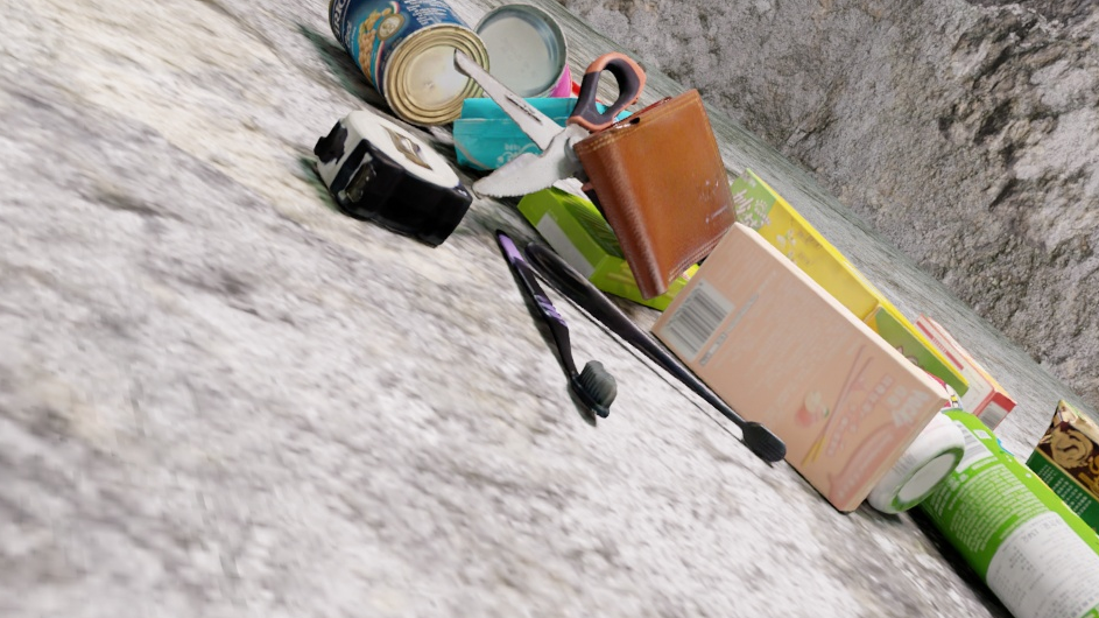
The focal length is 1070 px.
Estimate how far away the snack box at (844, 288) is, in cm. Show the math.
Opposite edges: (732, 184), (966, 389)
Physical size ≈ 25.5 cm
Apparent size = sqrt((966 - 732)^2 + (389 - 184)^2) = 311 px
Distance from the camera = focal length * physical size / apparent size = 1070 * 25.5 / 311 = 87.7 cm
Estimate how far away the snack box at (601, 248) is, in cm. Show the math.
Opposite edges: (519, 200), (676, 296)
Physical size ≈ 12.3 cm
Apparent size = sqrt((676 - 519)^2 + (296 - 200)^2) = 184 px
Distance from the camera = focal length * physical size / apparent size = 1070 * 12.3 / 184 = 71.5 cm
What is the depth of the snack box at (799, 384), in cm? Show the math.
Opposite edges: (690, 279), (902, 454)
Physical size ≈ 15.6 cm
Apparent size = sqrt((902 - 690)^2 + (454 - 279)^2) = 275 px
Distance from the camera = focal length * physical size / apparent size = 1070 * 15.6 / 275 = 60.7 cm
